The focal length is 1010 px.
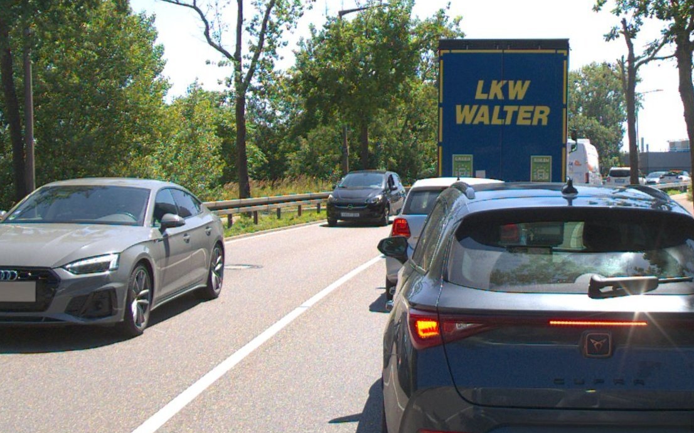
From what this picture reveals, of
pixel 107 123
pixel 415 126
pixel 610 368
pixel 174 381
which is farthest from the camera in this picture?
pixel 415 126

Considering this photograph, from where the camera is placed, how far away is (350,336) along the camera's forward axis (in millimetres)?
9715

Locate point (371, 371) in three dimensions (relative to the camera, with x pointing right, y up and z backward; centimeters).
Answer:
(20, -115, -794)

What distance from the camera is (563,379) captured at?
3.76 m

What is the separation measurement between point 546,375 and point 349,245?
1688 cm

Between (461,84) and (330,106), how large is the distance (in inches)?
841

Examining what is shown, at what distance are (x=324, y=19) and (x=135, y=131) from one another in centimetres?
1201

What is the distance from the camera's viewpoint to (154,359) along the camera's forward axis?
331 inches

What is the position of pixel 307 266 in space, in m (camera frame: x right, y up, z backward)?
(-0.64, -0.76, -16.51)

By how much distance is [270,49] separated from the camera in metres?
28.4

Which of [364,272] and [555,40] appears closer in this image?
[364,272]

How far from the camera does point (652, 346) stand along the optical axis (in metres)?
3.89

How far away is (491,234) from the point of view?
4.36m

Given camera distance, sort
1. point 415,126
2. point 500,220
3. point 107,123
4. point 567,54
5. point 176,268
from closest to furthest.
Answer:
point 500,220 → point 176,268 → point 567,54 → point 107,123 → point 415,126

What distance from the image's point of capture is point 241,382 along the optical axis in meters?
7.67

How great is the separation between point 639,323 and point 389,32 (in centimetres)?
3580

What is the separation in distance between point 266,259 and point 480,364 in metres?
13.9

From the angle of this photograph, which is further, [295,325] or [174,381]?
[295,325]

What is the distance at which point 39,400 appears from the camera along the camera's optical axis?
22.8 ft

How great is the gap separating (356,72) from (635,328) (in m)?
35.3

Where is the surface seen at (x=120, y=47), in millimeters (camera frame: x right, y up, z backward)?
(-6458, 4615, -29405)

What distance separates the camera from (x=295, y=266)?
1652 cm
